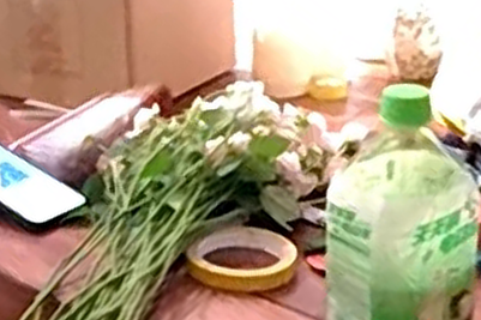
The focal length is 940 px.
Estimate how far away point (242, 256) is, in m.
0.816
